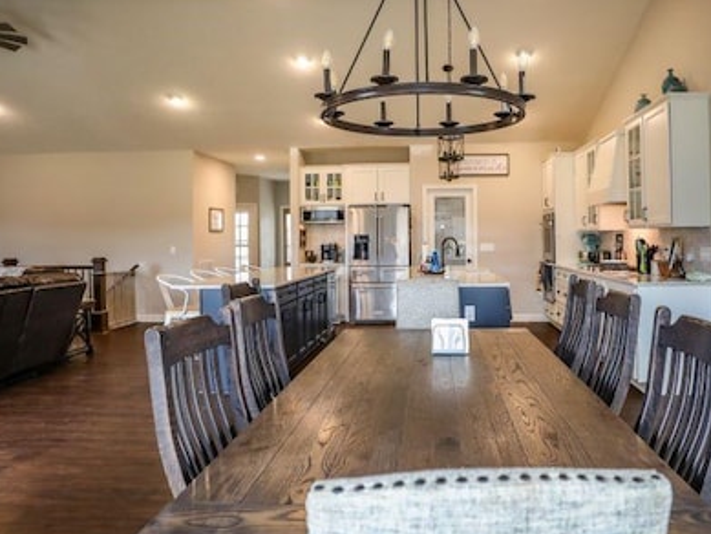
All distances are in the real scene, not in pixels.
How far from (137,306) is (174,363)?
9.05m

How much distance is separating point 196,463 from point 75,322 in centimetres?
554

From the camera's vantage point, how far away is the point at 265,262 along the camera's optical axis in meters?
14.1

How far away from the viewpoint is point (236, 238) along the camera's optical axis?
13.1 metres

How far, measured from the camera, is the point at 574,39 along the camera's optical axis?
701 centimetres

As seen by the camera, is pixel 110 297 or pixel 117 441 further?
pixel 110 297

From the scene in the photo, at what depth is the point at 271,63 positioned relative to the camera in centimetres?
756

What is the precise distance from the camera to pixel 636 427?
2.04 m

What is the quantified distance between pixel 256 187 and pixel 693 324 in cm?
1256

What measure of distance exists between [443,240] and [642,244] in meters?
3.59

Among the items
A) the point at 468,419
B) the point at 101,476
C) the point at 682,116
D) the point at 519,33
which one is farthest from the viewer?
the point at 519,33

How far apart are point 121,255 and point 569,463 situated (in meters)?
9.65

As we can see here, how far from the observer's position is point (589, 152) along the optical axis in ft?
25.0

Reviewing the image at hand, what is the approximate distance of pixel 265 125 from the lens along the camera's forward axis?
30.0 ft

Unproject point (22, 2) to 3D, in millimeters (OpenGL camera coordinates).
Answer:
(-3406, 2701, -6769)

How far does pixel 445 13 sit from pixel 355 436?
5.90 metres

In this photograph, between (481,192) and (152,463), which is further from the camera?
(481,192)

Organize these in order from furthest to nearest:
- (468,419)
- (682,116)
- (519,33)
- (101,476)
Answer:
(519,33)
(682,116)
(101,476)
(468,419)

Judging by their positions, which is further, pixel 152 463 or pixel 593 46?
pixel 593 46

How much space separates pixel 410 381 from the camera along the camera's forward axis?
7.18 feet

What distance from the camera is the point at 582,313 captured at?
3.10m

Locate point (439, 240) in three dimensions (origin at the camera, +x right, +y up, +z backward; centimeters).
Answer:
(121, 38, -976)

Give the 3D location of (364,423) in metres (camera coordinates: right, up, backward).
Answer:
(0.02, -0.40, -1.71)
